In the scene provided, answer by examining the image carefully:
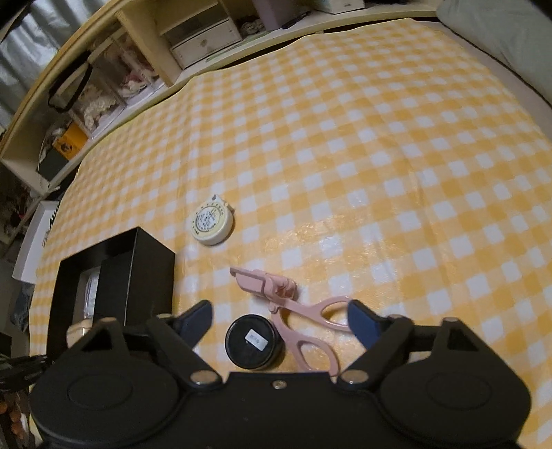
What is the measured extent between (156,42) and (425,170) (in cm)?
61.7

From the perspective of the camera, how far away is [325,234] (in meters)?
0.241

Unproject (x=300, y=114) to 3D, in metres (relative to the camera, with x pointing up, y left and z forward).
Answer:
(0.169, -0.025, 0.320)

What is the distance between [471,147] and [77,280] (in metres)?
0.567

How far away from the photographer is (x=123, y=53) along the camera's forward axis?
1.371 feet

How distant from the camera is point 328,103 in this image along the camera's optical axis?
1.017 ft

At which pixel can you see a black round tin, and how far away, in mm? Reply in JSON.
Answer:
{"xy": [254, 342], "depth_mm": 202}

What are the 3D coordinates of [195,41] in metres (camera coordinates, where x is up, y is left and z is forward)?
(0.487, 0.212, 0.468)

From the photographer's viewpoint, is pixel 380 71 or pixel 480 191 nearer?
pixel 480 191

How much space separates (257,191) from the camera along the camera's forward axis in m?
0.292

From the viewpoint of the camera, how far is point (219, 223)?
0.276 m

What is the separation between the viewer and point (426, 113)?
0.253 m

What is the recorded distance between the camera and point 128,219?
13.80 inches

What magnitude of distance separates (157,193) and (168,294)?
0.167m

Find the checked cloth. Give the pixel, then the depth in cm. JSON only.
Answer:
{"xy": [379, 155], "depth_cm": 25.3}

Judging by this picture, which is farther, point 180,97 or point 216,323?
point 180,97

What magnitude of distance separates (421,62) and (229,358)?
0.478 meters

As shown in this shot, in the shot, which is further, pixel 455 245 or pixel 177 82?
pixel 177 82

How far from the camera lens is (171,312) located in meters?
0.263
